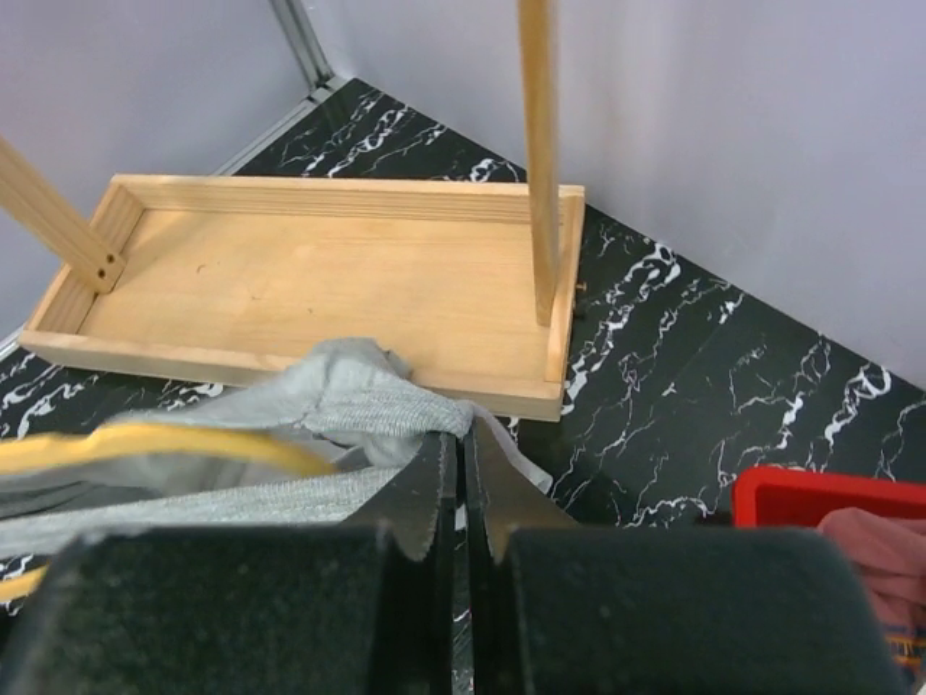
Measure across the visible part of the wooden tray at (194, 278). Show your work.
Real size: about 58.2 cm
Edge pixels: (54, 279), (584, 203)
Apparent size = sqrt((584 - 54)^2 + (279 - 203)^2) = 535 px
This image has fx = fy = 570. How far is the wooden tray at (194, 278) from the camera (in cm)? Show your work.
Depth = focal length * real size / apparent size = 570 * 58.2 / 535 = 62.0 cm
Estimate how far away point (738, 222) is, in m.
0.490
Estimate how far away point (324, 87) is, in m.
0.821
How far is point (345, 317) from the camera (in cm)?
59.7
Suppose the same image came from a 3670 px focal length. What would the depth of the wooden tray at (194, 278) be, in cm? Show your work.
Depth = focal length * real size / apparent size = 3670 * 58.2 / 535 = 399.2 cm
